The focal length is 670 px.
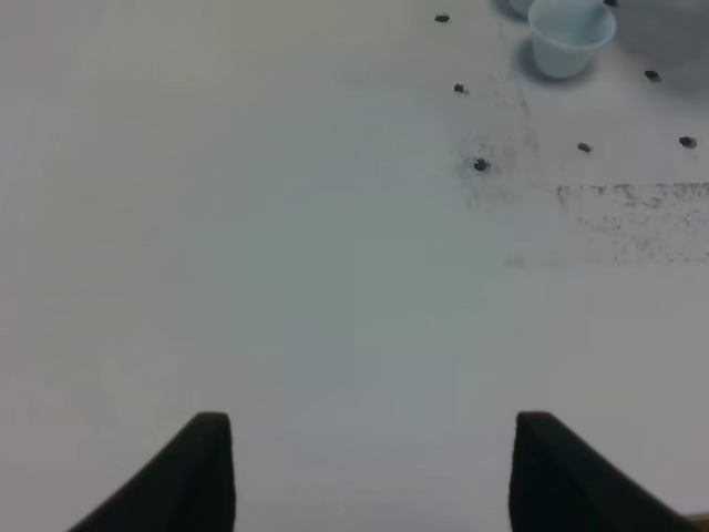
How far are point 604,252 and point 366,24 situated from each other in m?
0.225

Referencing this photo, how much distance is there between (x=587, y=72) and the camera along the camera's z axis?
0.432m

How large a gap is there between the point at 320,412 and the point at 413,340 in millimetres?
56

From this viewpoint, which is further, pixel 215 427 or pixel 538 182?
pixel 538 182

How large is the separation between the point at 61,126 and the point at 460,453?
0.937 feet

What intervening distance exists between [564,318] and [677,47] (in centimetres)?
24.2

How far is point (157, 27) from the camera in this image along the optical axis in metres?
0.446

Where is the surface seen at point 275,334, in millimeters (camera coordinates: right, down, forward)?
(-40, 30, 313)

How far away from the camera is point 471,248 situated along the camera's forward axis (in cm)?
34.6

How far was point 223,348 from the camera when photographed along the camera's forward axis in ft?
1.008

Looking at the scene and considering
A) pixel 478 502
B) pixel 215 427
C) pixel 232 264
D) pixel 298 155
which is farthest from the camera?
pixel 298 155

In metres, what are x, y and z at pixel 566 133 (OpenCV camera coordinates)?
(0.121, -0.081, 0.398)

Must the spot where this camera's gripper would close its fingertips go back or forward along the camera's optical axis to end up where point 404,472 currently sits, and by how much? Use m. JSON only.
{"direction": "forward", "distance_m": 0.153}

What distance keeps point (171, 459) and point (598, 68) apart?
0.412 m

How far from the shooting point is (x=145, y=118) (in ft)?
1.294

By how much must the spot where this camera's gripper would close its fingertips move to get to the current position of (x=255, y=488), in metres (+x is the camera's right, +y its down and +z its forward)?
(-0.045, 0.057, 0.146)

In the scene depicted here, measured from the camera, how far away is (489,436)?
0.285 m

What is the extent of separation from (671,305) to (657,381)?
0.147 ft

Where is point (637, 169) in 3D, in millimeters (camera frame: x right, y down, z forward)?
(156, -57, 383)

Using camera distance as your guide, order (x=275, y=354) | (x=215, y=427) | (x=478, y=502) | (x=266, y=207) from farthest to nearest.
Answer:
(x=266, y=207), (x=275, y=354), (x=478, y=502), (x=215, y=427)

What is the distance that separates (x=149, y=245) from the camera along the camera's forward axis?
34.0cm

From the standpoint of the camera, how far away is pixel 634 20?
0.467 m

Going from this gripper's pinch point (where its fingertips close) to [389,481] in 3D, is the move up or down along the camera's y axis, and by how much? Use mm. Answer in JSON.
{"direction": "down", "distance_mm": 56}

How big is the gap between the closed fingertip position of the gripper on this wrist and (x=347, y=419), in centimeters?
16.9

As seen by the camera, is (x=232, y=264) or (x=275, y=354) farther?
(x=232, y=264)

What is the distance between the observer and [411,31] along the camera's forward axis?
0.452 m

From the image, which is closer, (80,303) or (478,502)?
(478,502)
